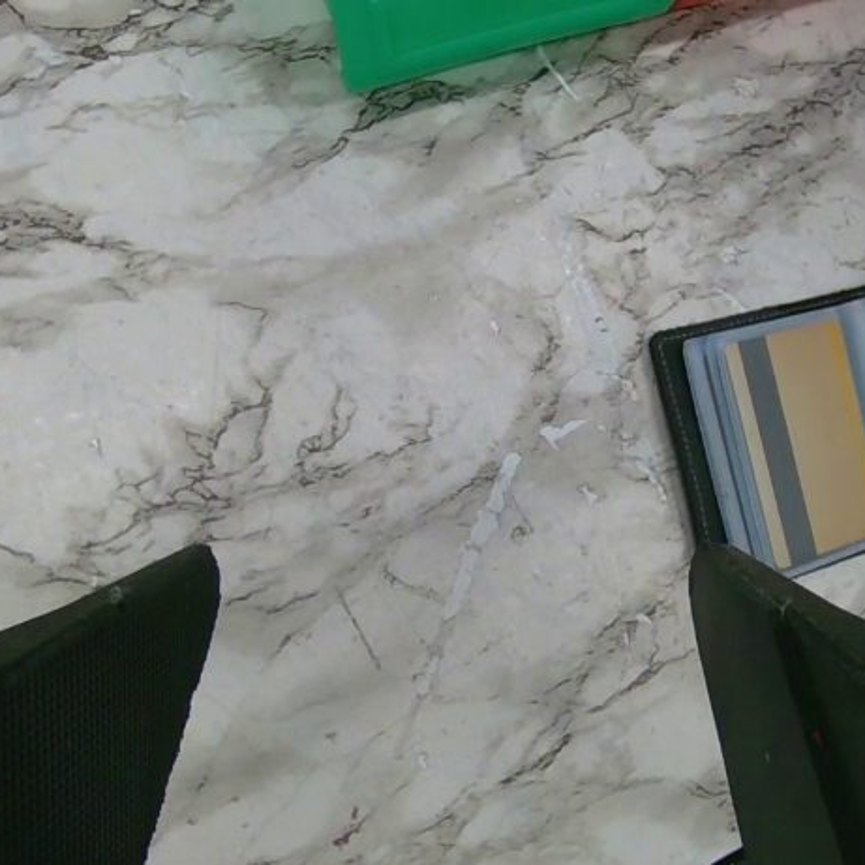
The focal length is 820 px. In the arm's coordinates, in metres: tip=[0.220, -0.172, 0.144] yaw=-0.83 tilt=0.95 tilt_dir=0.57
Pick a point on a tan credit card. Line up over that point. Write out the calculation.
Tan credit card: pixel (792, 379)
Going straight down, the gripper lands at: (376, 535)
Gap right in the image ≈ 0.154 m
Gap up in the image ≈ 0.057 m
Image right, in the arm's axes = (cos(yaw), sin(yaw)) = (cos(-0.83), sin(-0.83)) = (0.675, -0.738)
Image up, in the arm's axes = (-sin(yaw), cos(yaw)) = (0.738, 0.675)
Move = gap right * image right + gap up * image up = 0.154 * (0.675, -0.738) + 0.057 * (0.738, 0.675) = (0.146, -0.075) m
Goal = tip + move = (0.220, -0.172) + (0.146, -0.075) = (0.366, -0.247) m
Distance to move = sqrt(0.146^2 + (-0.075)^2) = 0.164 m
Lined up to begin with (within 0.02 m)? 0.164 >= 0.02, so no
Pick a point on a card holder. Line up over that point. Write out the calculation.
Card holder: pixel (841, 394)
Going straight down, the gripper lands at: (376, 535)
Gap right in the image ≈ 0.177 m
Gap up in the image ≈ 0.052 m
Image right, in the arm's axes = (cos(yaw), sin(yaw)) = (cos(-0.83), sin(-0.83)) = (0.675, -0.738)
Image up, in the arm's axes = (-sin(yaw), cos(yaw)) = (0.738, 0.675)
Move = gap right * image right + gap up * image up = 0.177 * (0.675, -0.738) + 0.052 * (0.738, 0.675) = (0.158, -0.096) m
Goal = tip + move = (0.220, -0.172) + (0.158, -0.096) = (0.378, -0.268) m
Distance to move = sqrt(0.158^2 + (-0.096)^2) = 0.185 m
Lined up to begin with (within 0.02 m)? 0.185 >= 0.02, so no
